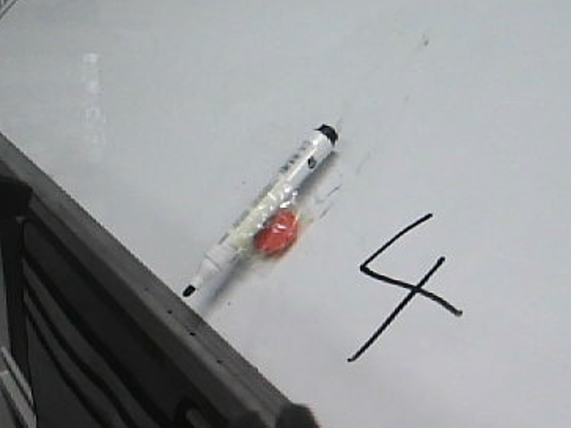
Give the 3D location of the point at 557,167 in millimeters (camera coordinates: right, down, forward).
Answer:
(129, -22, 371)

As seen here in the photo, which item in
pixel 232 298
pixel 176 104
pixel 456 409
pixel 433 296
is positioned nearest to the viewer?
pixel 456 409

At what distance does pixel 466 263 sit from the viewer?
369 millimetres

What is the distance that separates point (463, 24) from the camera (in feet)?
1.523

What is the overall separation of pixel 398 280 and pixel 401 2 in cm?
21.0

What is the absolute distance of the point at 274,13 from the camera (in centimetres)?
59.1

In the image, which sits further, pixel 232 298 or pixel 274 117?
pixel 274 117

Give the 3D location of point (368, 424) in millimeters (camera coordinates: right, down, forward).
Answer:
(38, 96, 350)

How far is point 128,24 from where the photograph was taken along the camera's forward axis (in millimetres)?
724

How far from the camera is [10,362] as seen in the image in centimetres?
112.6

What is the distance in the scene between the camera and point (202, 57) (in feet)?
2.026

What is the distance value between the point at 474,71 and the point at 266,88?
0.160 metres

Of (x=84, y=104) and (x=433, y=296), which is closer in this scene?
(x=433, y=296)

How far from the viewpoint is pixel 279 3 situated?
0.593m

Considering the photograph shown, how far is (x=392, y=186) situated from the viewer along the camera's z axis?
0.424 m

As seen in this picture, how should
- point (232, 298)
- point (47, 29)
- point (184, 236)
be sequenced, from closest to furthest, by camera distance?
point (232, 298)
point (184, 236)
point (47, 29)

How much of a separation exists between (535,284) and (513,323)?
0.067ft

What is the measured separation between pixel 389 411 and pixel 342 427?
0.024 meters

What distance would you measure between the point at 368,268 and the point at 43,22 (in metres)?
0.587

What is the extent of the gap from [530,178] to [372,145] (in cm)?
10.5

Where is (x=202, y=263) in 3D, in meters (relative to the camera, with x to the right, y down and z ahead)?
(-0.051, 0.030, 0.467)

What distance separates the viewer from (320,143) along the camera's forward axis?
45.2cm

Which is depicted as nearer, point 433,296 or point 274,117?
point 433,296
